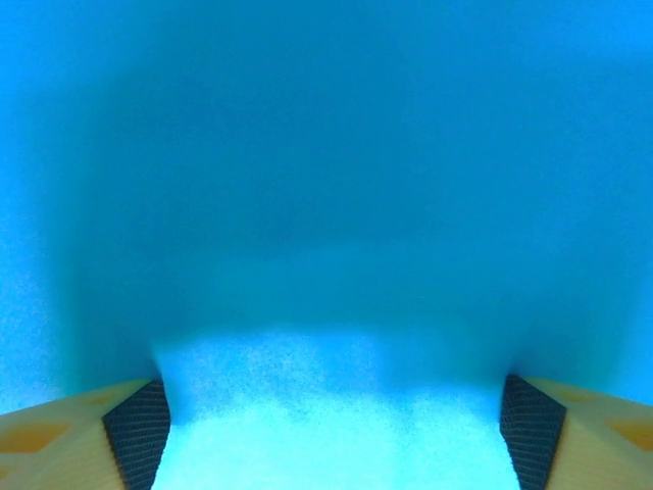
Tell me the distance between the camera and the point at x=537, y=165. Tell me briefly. The point at x=537, y=165 sits 2.9 in from the camera.
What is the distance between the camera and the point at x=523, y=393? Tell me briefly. The depth at the point at x=523, y=393 is 3.2 in.
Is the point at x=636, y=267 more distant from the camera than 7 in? no
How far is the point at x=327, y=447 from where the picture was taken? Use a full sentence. In this image, the depth of the point at x=327, y=447 is roughly 3.8 in.
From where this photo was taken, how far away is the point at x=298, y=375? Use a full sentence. The distance between the lens and the point at x=298, y=375 is 3.5 in.
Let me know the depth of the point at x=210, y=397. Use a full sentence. As far as I can tell, the point at x=210, y=397 is 3.6 in from the camera.
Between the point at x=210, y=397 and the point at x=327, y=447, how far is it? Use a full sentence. Measured point to point, the point at x=327, y=447 and the point at x=210, y=397 are 1.2 in apart.
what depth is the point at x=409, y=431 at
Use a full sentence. The point at x=409, y=431 has a depth from the camera of 3.7 in.
